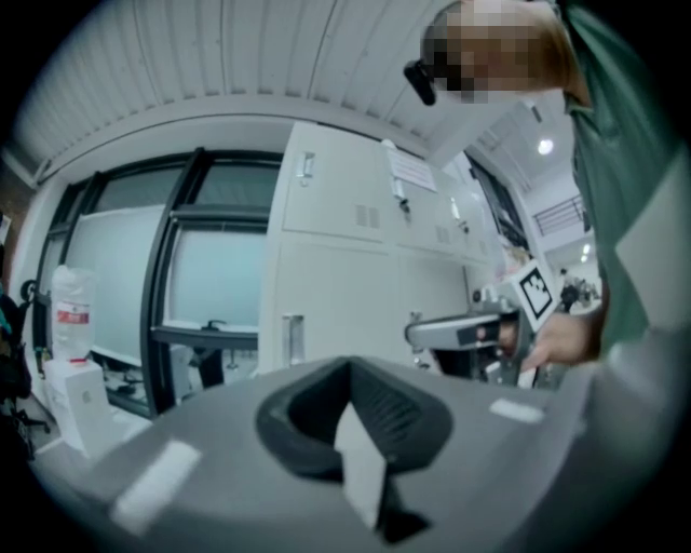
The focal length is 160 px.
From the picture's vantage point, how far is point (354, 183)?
1.392ft

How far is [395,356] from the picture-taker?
13.64 inches

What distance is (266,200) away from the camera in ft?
3.885

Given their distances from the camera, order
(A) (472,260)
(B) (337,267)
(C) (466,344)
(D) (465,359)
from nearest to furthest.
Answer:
(C) (466,344), (D) (465,359), (B) (337,267), (A) (472,260)

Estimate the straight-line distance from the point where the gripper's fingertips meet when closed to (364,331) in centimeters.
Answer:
24.0

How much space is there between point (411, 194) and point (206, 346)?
128.8 cm

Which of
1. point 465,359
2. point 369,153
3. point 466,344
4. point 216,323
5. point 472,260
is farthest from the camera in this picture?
point 216,323

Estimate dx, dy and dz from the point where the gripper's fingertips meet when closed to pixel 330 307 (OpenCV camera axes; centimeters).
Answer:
(-3.9, 0.9, 21.9)

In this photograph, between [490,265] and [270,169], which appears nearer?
[490,265]

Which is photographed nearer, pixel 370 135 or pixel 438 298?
pixel 438 298

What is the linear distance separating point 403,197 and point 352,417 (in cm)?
61.7

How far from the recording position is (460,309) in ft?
1.478

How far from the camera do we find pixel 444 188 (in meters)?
0.579

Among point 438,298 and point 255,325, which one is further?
point 255,325

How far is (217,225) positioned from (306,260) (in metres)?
1.074

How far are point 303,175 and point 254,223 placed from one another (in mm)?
832

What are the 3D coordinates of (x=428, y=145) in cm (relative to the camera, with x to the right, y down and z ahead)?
(83.1, -133.8, 126.3)

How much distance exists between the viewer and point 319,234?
1.172 feet

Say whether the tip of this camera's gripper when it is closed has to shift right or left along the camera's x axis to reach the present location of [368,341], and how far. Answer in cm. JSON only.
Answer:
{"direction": "right", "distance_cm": 4.2}

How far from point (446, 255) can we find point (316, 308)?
17.42 inches

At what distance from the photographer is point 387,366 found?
88mm

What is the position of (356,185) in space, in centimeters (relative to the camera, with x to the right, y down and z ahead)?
(3.1, -26.3, 42.5)

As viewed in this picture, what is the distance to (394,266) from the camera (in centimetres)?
40.2

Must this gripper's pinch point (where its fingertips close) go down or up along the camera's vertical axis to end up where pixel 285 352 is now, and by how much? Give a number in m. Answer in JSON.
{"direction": "down", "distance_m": 0.091}

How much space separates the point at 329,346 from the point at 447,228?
552 mm

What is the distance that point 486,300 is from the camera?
0.175 metres

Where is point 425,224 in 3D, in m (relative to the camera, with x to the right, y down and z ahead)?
(0.260, -0.173, 0.481)
